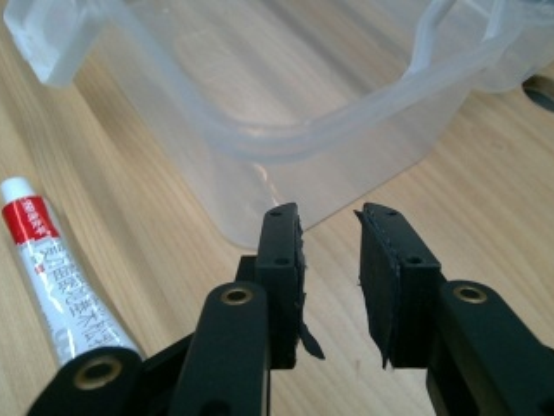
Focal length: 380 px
am i right that point (272, 229) is further from camera than point (167, 122)
True or false? false
am i right that point (298, 63) is further from camera than point (312, 305)
True or false? true
am i right that point (241, 137) is further from camera than point (499, 302)
True or false? true
How far does the camera sit from point (258, 279), in mm? Answer in a sentence. It's about 76 millimeters away.
What's the spatial distance between point (258, 279) and point (499, 302), in mm? Tell me briefly. Around 45 millimeters, point to point.
If you stretched a string from point (241, 137) straight to point (312, 305), how long would it be, in mm? Answer in a sentence. It comes to 107 millimeters.
